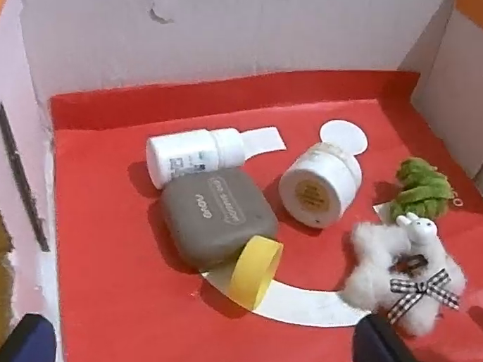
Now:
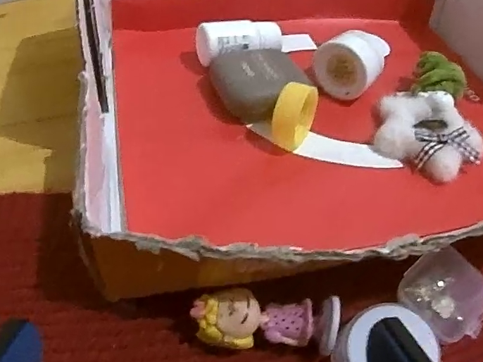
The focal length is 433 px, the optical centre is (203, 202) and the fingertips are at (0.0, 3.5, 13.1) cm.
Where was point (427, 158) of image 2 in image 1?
[401, 314]
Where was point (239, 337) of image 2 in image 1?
out of view
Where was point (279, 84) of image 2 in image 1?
[240, 230]
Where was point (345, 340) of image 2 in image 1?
out of view
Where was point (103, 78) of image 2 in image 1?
[39, 221]
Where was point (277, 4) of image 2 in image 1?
[242, 93]
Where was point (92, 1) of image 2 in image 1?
[16, 145]
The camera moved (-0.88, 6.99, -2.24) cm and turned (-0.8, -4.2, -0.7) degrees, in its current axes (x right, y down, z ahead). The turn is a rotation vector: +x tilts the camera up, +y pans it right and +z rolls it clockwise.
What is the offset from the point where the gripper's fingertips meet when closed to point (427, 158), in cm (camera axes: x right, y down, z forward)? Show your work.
Match in image 1: (401, 314)
Lens distortion: too large to triangulate
Depth by eye ≈ 19.0 cm
Right of the camera ≈ 10.9 cm
Down from the camera ≈ -2.1 cm
From the fingertips = (right, down, depth) − fingertips = (10.9, -2.1, 19.0) − (0.0, 3.5, 13.1) = (10.9, -5.6, 5.9) cm
Would closing now pinch that exact spot? no
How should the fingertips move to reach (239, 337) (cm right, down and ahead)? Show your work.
Match in image 1: out of view, so can't triangulate
Depth by eye ≈ 13.7 cm
Right of the camera = (x − centre x) × depth / focal length = (239 − 203) × 13.7 / 433 = 1.1 cm
Down from the camera = (y − centre y) × depth / focal length = (337 − 202) × 13.7 / 433 = 4.3 cm
From the fingertips = (right, down, depth) − fingertips = (1.1, 4.3, 13.7) − (0.0, 3.5, 13.1) = (1.1, 0.8, 0.6) cm
Would closing now pinch that exact spot? maybe
